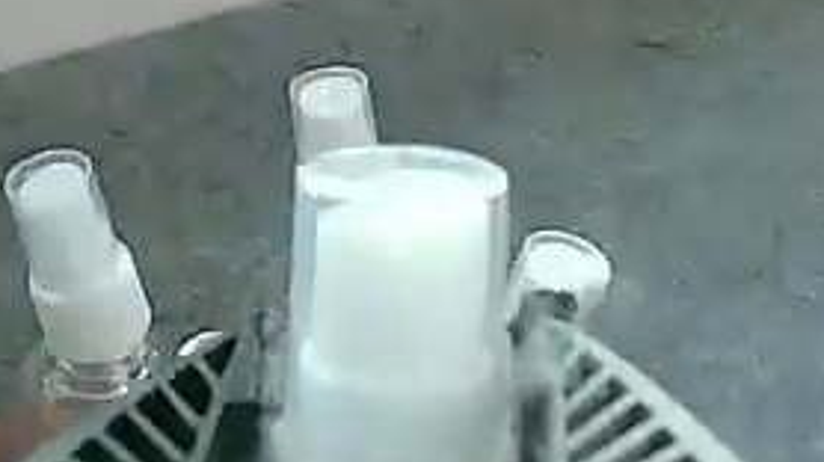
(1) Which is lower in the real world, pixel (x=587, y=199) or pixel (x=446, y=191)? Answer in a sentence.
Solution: Of pixel (x=587, y=199) and pixel (x=446, y=191), pixel (x=587, y=199) is lower.
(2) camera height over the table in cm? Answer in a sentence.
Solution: The camera is 32.2 centimeters above the table.
